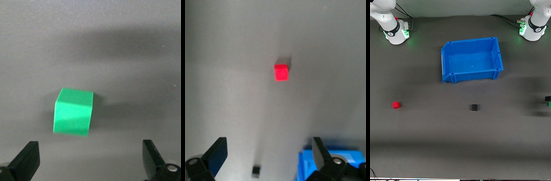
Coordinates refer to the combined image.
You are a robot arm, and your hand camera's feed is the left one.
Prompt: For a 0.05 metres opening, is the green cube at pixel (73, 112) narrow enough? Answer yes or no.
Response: yes

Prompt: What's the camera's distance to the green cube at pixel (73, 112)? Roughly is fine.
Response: 0.17 metres

